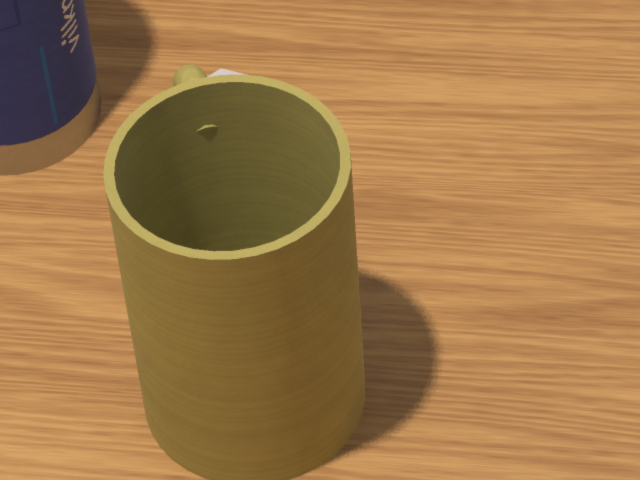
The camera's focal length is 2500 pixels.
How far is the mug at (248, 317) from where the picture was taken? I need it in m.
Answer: Around 0.701m.
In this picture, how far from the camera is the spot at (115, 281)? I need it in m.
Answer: Around 0.818m.
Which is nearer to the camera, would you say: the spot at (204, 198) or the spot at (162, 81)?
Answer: The spot at (204, 198).
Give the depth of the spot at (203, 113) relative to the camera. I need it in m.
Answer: Around 0.732m.
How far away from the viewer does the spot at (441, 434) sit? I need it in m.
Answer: Around 0.772m.
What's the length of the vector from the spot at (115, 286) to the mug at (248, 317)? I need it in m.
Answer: Around 0.125m.
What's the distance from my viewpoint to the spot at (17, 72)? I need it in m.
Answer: Around 0.815m.
